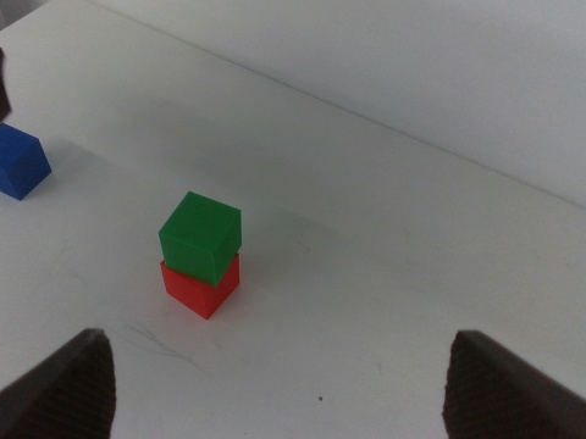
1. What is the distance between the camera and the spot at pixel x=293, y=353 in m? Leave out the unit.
0.486
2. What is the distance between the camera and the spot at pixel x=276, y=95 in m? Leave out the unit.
0.710
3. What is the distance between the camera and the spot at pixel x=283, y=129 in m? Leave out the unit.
0.670
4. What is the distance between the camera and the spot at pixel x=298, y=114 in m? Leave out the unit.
0.691
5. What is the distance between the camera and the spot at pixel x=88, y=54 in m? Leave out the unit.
0.734
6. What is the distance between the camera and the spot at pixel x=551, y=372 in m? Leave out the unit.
0.501
